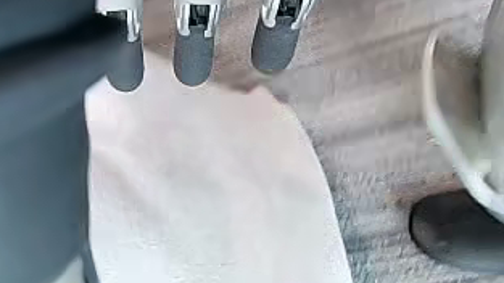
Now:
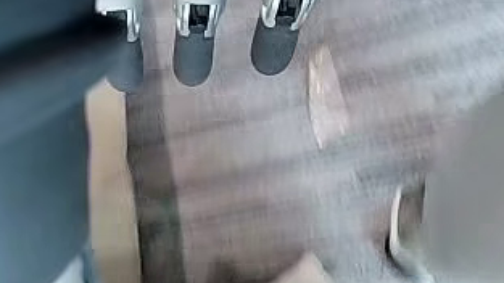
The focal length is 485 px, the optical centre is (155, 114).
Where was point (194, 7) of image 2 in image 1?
on the gripper
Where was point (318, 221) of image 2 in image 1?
hidden
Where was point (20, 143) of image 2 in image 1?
on the gripper
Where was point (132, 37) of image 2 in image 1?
on the gripper
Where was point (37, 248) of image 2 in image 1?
on the gripper
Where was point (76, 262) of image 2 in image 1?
on the gripper
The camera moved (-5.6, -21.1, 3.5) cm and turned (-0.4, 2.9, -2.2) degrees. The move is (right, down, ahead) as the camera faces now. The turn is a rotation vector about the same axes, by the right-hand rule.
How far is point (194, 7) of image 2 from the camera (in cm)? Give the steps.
In image 1: it moves with the camera, so can't triangulate
Depth by eye ~ 15.5 cm
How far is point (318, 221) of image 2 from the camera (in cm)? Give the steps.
In image 1: hidden, so can't triangulate
Depth by eye ~ 49.9 cm
